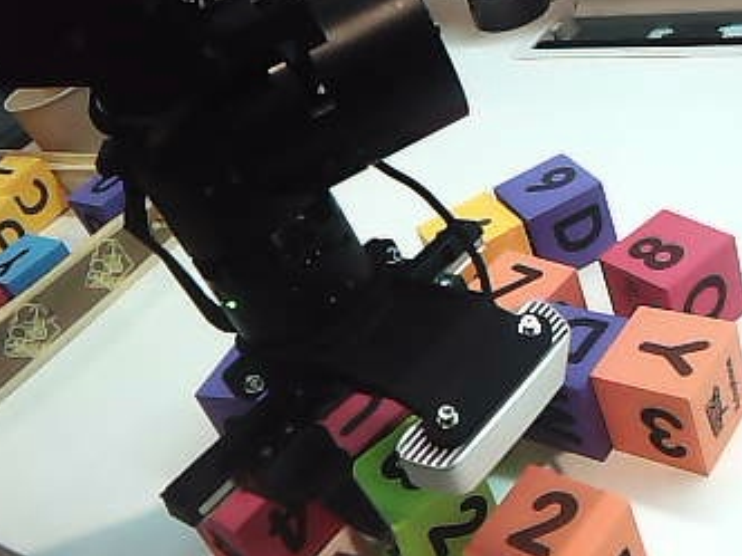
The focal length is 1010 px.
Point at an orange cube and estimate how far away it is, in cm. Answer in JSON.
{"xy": [671, 382], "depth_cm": 44.5}
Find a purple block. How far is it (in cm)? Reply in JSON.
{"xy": [562, 206], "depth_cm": 58.2}
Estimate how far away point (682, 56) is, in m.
0.79
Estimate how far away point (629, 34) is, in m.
0.85
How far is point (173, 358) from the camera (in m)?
0.67
